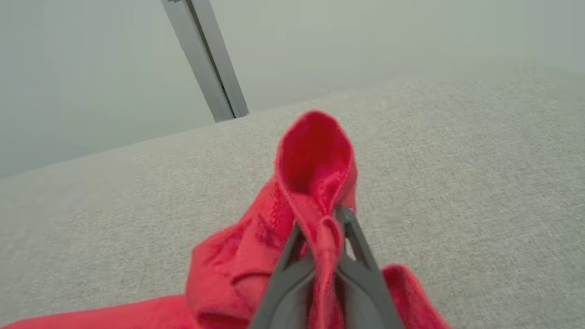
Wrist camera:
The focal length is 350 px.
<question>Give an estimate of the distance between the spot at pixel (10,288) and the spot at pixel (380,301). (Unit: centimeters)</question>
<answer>29.0 cm</answer>
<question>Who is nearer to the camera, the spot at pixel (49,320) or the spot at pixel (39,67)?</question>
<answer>the spot at pixel (49,320)</answer>
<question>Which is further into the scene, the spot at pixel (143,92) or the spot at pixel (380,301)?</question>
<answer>the spot at pixel (143,92)</answer>
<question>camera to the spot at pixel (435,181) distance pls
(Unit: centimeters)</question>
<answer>23.6 cm</answer>
